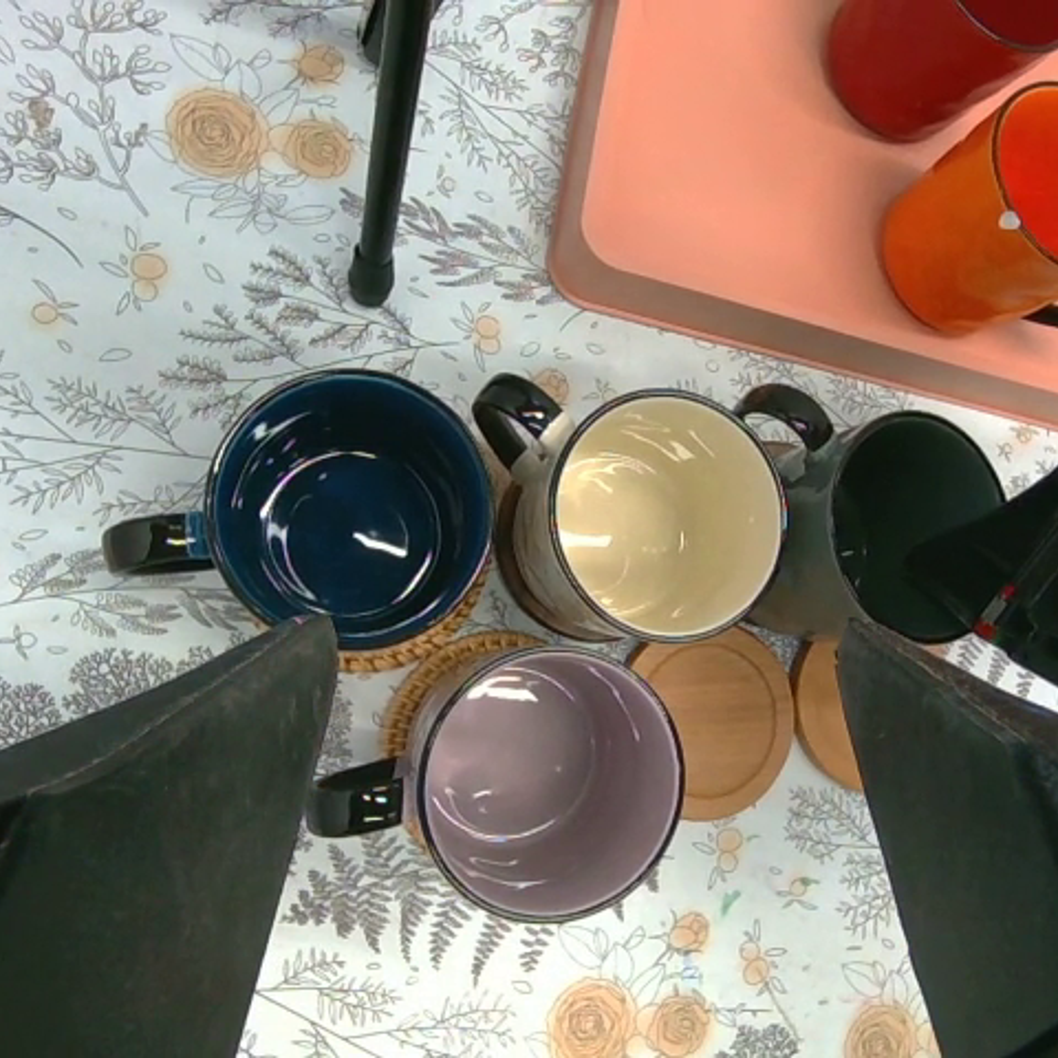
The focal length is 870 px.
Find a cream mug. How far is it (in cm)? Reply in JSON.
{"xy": [649, 512], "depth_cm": 38.3}
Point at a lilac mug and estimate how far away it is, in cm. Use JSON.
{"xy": [541, 781], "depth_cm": 35.7}
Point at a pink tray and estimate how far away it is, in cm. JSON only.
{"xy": [724, 199], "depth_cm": 41.3}
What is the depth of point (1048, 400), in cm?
44.5
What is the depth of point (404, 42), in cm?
25.9
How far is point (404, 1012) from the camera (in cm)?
34.6
